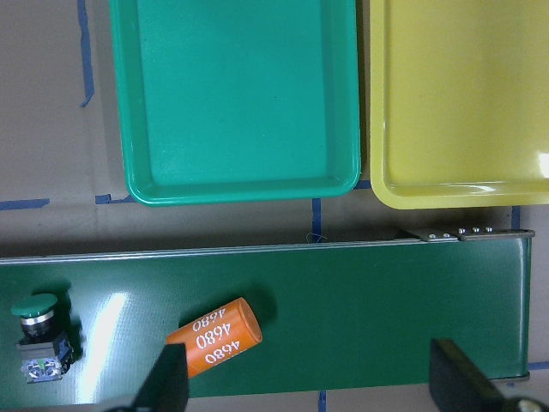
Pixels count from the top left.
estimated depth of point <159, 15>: 42.5 cm
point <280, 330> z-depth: 40.1 cm
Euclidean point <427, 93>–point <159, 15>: 30.4 cm
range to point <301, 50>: 43.5 cm
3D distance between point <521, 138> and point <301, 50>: 27.1 cm
